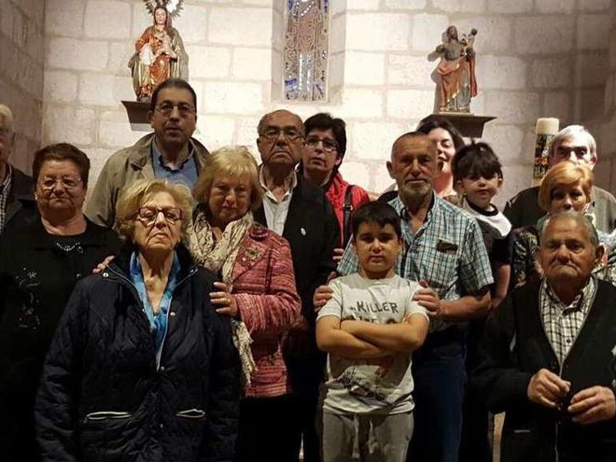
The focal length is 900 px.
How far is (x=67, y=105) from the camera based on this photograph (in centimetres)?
686

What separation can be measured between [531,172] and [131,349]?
531 centimetres

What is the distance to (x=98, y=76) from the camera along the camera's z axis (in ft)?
22.6

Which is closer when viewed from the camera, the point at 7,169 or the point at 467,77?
the point at 7,169

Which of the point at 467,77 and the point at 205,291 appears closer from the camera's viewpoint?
the point at 205,291

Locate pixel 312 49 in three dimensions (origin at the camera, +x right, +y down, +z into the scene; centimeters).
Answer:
(3, -149, 735)

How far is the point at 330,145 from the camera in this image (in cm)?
351

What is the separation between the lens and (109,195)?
3227mm

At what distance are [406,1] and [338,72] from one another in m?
0.76

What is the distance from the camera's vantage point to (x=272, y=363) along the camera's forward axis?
2.80 metres

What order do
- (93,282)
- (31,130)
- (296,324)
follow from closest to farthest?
(93,282) → (296,324) → (31,130)

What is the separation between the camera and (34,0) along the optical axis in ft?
21.4

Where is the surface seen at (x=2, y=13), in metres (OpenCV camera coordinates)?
(-1.99, -1.42, 5.78)

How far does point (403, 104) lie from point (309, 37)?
0.99 m

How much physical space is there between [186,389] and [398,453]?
694 mm

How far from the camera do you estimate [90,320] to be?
2.35 meters

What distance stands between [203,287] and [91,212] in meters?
0.91

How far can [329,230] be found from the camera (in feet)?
10.2

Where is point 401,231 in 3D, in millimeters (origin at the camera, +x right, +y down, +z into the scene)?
(297, 0, 2859)

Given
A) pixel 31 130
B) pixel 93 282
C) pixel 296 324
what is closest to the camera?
pixel 93 282

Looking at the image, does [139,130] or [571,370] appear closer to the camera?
[571,370]

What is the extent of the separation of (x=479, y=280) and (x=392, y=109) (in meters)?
4.28

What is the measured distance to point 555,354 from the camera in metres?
2.52
